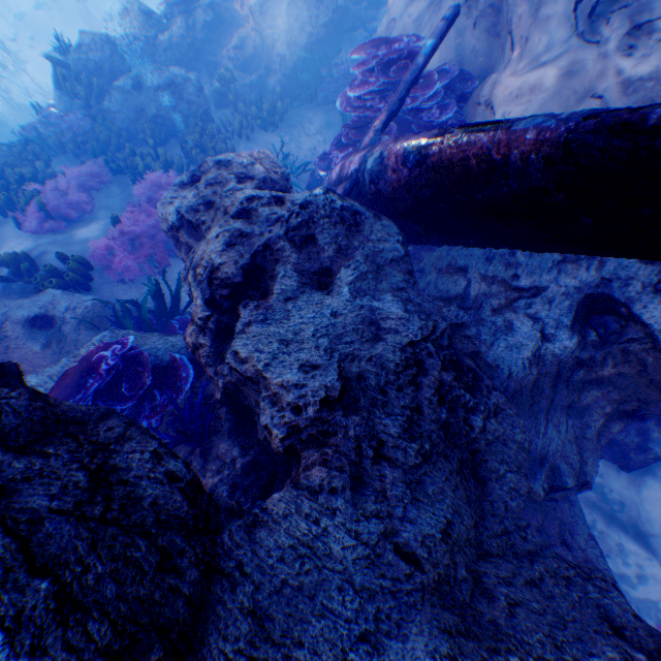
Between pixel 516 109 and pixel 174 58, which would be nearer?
pixel 516 109

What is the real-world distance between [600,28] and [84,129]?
1150cm

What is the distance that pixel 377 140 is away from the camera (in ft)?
13.4

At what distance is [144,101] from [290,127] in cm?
403

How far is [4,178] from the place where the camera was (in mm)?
8195

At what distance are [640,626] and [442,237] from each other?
3094 mm

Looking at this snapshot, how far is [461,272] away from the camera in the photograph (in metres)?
3.69

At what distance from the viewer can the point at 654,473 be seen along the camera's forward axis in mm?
4754

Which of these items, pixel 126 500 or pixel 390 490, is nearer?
pixel 126 500

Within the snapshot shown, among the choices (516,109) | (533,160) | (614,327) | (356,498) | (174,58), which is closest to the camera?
(533,160)

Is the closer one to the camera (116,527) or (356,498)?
(116,527)

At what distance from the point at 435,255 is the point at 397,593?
3360 mm

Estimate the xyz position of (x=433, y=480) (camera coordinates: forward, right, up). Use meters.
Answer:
(2.16, 0.67, -0.98)

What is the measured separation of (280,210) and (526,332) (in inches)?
102

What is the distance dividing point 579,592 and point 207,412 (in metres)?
3.15

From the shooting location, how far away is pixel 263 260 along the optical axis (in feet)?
9.62

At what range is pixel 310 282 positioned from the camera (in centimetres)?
284

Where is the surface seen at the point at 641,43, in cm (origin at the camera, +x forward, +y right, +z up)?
(368, 346, 319)

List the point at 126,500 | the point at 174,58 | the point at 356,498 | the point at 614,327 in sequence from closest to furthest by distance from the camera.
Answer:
the point at 126,500
the point at 356,498
the point at 614,327
the point at 174,58

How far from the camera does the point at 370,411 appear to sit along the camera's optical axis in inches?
89.0

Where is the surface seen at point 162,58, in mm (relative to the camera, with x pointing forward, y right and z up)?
(10211, -5185, 8408)

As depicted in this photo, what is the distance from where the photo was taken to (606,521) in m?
4.76

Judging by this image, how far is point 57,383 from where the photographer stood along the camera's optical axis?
11.3 ft
